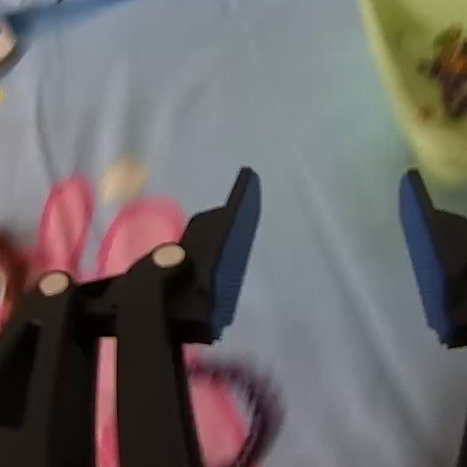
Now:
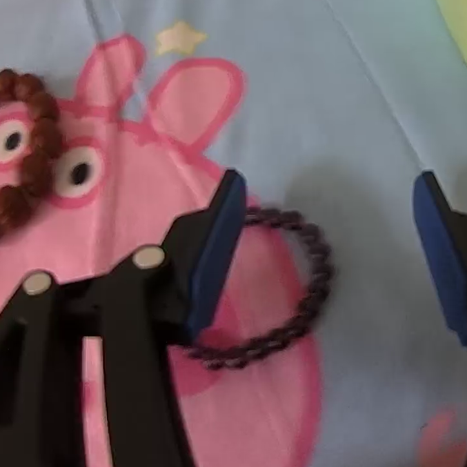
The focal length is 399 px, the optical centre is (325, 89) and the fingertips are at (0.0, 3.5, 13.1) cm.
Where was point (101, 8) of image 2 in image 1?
[54, 141]
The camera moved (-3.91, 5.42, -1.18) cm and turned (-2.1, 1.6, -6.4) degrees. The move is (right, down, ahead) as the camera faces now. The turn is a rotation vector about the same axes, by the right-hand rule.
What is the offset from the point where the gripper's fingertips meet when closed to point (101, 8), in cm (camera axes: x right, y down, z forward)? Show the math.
Same point in image 1: (54, 141)
Lens distortion: too large to triangulate
Depth by eye ≈ 20.9 cm
Right of the camera ≈ -13.5 cm
Down from the camera ≈ -4.9 cm
Offset = (right, down, depth) − fingertips = (-13.5, -4.9, 20.9) − (0.0, 3.5, 13.1) = (-13.5, -8.4, 7.8) cm
Between the fingers? no
